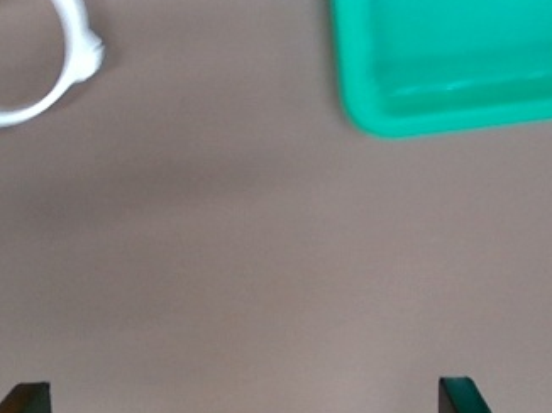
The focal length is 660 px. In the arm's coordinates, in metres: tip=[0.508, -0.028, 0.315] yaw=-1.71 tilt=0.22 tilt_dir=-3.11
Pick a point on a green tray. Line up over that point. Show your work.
Green tray: at (466, 31)
Spot straight below the gripper: (250, 91)
Gap right in the picture ≈ 0.154 m
Gap up in the picture ≈ 0.040 m
Picture right, in the arm's axes = (cos(yaw), sin(yaw)) = (cos(-1.71), sin(-1.71)) = (-0.139, -0.990)
Picture up, in the arm's axes = (-sin(yaw), cos(yaw)) = (0.990, -0.139)
Move = gap right × picture right + gap up × picture up = 0.154 × (-0.139, -0.990) + 0.040 × (0.990, -0.139) = (0.018, -0.158) m
Target = tip + move = (0.508, -0.028) + (0.018, -0.158) = (0.526, -0.186) m
Length of the move = √(0.018² + (-0.158)²) = 0.159 m
Lined up to begin with (within 0.02 m)? 0.159 ≥ 0.02, so no
